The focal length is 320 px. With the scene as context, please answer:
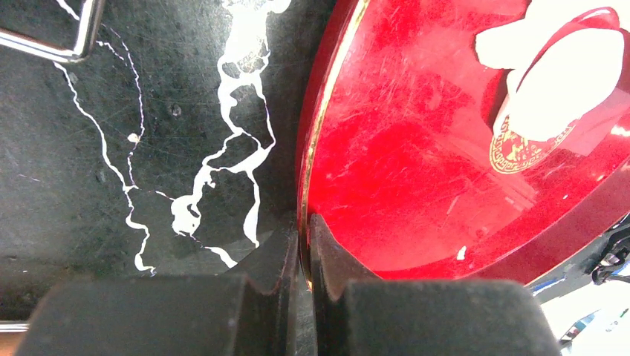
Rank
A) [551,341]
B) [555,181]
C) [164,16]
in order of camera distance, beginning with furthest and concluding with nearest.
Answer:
[555,181] → [164,16] → [551,341]

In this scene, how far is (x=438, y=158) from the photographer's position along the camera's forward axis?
0.516 ft

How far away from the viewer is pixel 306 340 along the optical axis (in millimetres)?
226

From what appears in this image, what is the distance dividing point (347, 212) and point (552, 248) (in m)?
0.20

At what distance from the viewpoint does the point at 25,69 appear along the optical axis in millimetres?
82

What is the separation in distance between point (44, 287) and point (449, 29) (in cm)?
18.1

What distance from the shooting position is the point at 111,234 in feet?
0.39

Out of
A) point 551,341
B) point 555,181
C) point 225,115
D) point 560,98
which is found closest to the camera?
point 551,341

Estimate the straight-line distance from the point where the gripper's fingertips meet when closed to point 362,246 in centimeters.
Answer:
4.3

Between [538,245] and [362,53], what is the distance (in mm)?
233

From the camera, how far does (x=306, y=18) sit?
0.10 m

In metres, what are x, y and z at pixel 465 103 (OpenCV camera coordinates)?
(0.070, -0.035, 0.142)

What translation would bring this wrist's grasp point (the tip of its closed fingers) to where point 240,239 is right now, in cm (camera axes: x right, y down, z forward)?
(-2.9, 0.9, -0.4)

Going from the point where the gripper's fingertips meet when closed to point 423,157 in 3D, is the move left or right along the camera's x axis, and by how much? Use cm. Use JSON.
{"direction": "right", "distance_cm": 5.7}

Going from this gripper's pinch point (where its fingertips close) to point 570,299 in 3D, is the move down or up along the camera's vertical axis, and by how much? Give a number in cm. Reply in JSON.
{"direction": "down", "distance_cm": 15.6}

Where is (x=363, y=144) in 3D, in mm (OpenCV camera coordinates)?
(22, -15, 132)

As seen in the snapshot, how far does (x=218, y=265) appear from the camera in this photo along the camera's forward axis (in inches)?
5.92

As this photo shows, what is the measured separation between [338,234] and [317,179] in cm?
3.9

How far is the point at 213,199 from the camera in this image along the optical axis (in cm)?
12.8

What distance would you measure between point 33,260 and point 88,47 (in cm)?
8.8

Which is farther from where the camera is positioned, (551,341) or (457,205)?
(457,205)

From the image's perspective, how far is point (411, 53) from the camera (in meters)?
0.12

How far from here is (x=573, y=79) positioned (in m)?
0.16

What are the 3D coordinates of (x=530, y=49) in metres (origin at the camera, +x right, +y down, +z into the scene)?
(0.095, -0.057, 0.137)

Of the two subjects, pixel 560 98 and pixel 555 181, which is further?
pixel 555 181

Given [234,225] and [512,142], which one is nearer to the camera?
[234,225]

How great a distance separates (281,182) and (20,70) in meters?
0.09
